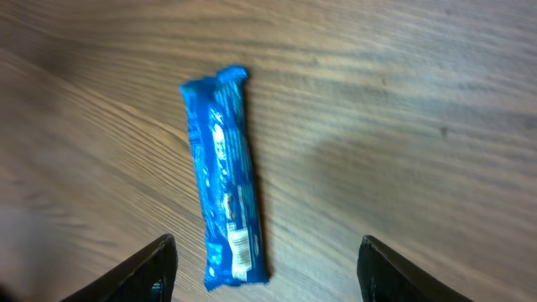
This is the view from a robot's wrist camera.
Operator: Seen from the wrist camera, if the arm fetches the blue packet at pixel (211, 93) and brings it back to the gripper's starting point, is the trip back a move to the left?
Robot: No
Operator: Counting pixel rows from the top of the image, which of the barcode at pixel (237, 236) or the blue packet at pixel (211, 93) has the lower row index?
Robot: The blue packet
